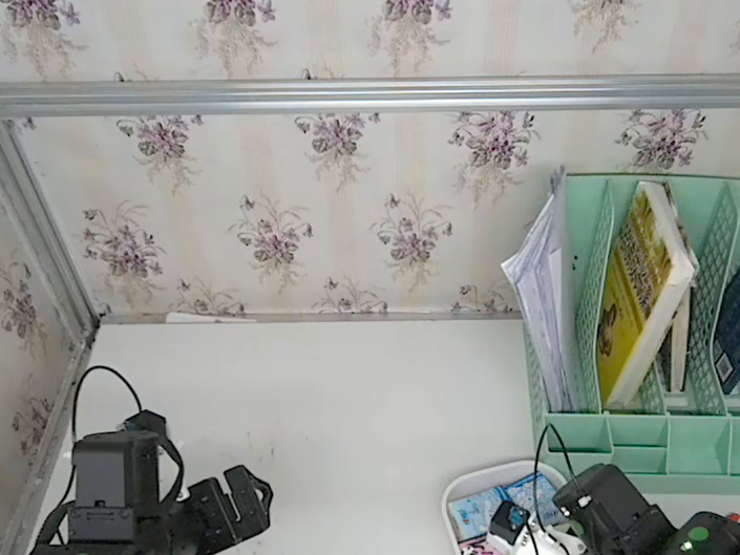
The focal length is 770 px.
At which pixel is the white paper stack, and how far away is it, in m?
(537, 267), 0.879 m
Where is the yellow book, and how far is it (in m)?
(652, 265), 0.961 m
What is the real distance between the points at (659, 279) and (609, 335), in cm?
17.5
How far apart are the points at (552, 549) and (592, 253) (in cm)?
52.2
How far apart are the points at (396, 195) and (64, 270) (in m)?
0.52
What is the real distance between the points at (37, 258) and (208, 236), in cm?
25.0
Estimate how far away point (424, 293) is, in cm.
124.1
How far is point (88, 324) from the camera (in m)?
1.25
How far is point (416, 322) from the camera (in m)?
1.25
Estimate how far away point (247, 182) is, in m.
1.08
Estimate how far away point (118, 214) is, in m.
1.12
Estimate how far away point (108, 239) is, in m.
1.16
